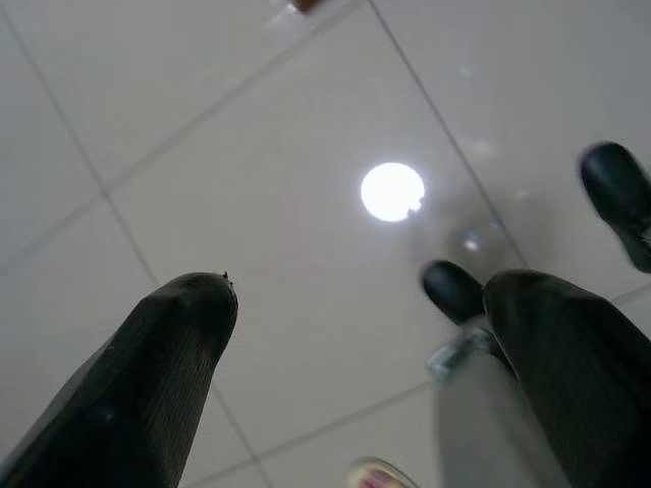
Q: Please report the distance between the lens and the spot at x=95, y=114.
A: I'd estimate 79.2 centimeters.
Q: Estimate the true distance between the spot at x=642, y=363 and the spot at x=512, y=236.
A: About 60.0 centimeters, straight-line.
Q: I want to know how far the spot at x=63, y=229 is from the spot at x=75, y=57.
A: Close to 34.3 centimeters.
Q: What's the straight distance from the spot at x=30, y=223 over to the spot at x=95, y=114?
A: It's about 28.9 centimeters.
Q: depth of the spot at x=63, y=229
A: Estimated at 84.9 centimeters.
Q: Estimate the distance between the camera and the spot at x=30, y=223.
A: It's roughly 87.4 centimeters from the lens.
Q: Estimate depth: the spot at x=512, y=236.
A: I'd say 61.3 centimeters.
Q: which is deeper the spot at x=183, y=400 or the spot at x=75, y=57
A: The spot at x=75, y=57 is the more distant one.
